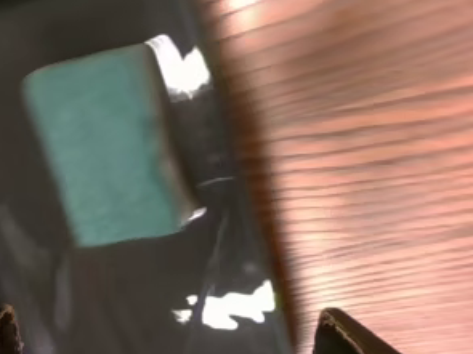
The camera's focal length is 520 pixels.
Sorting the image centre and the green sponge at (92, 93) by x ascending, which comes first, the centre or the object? the object
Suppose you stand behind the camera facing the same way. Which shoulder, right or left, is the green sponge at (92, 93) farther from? right
